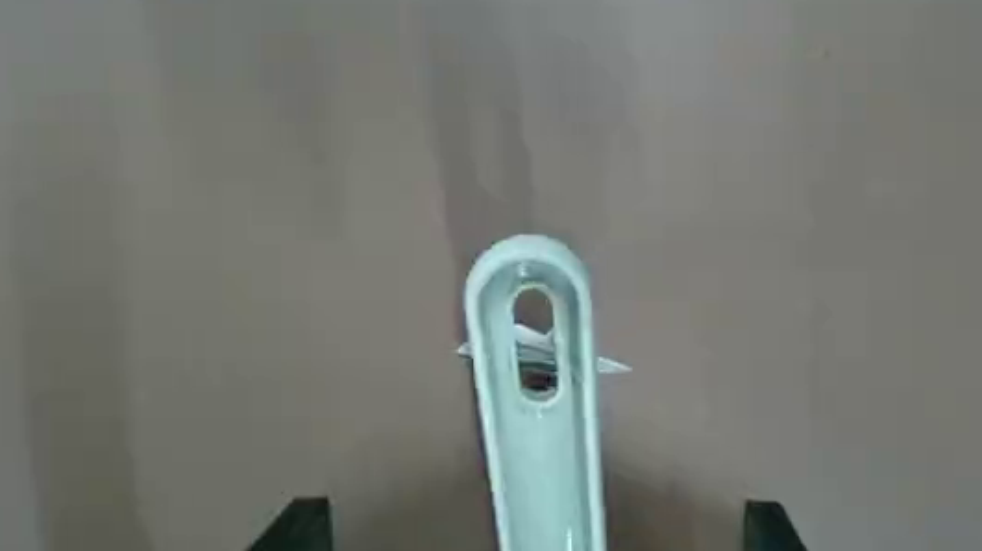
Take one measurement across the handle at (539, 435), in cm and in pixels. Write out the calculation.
Actual size ≈ 3.3 cm
Endpoints: (485, 443), (598, 428)
Size in the image = √((598 - 485)² + (443 - 428)²) = 114 px
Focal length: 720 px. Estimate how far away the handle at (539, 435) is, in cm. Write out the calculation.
Depth = focal length · actual size / size in the image = 720 · 3.3 / 114 = 20.8 cm
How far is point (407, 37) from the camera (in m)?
0.254
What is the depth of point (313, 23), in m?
0.252
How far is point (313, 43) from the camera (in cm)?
25.3
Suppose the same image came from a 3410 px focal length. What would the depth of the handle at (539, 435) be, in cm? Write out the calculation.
Depth = focal length · actual size / size in the image = 3410 · 3.3 / 114 = 98.7 cm
